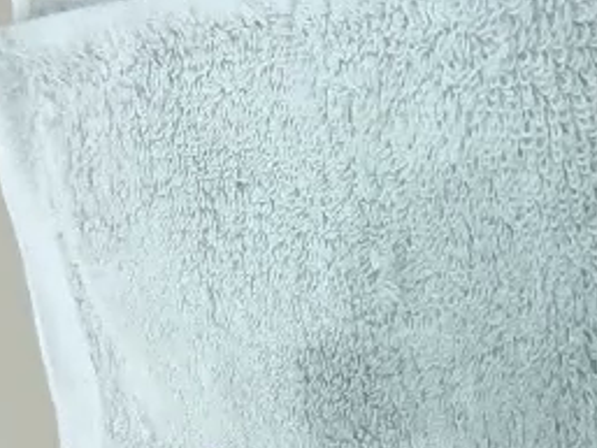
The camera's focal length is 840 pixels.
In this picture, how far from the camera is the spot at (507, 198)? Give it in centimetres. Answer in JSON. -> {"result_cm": 11.4}
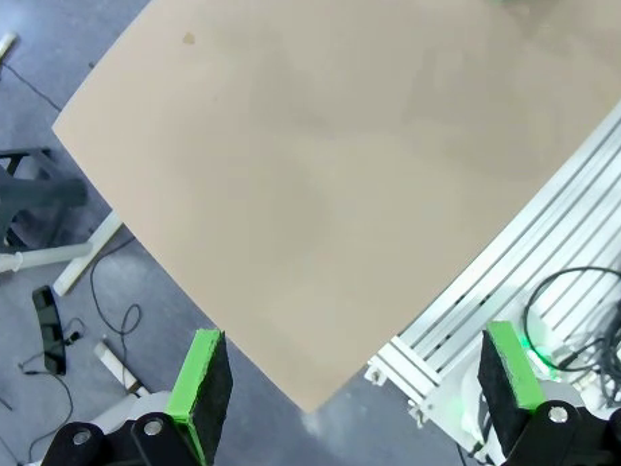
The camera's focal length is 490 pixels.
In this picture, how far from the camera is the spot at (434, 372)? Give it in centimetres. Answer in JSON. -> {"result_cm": 75.7}
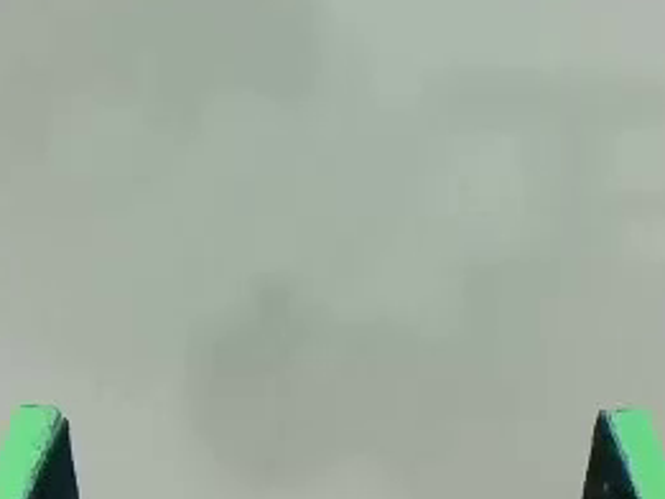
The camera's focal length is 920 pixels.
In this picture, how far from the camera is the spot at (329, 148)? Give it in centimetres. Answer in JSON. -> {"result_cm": 26.6}
